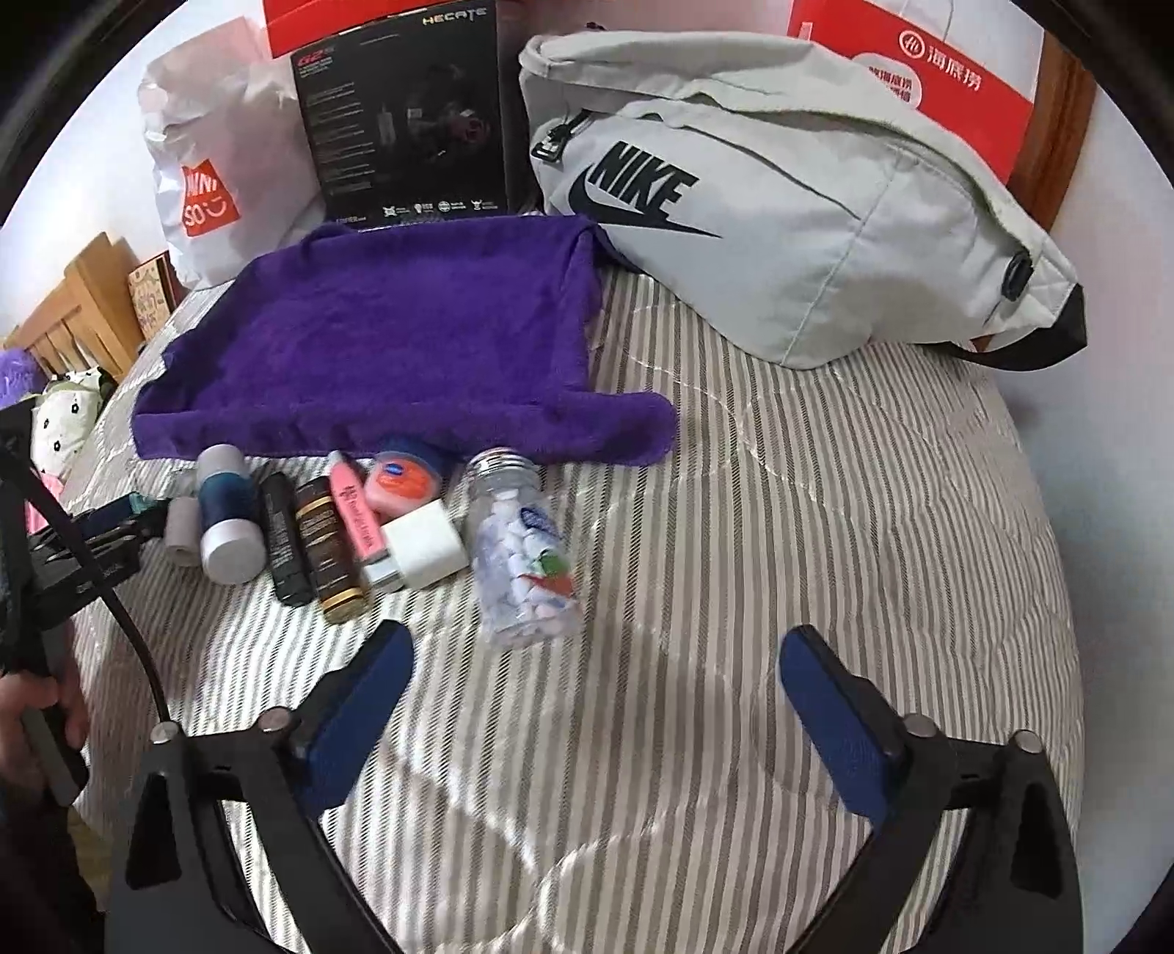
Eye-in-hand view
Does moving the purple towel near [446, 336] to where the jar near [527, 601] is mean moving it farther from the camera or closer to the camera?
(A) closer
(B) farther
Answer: A
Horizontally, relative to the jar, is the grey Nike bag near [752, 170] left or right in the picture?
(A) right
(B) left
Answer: A
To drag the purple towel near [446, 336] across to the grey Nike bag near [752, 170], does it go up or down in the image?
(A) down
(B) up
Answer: B
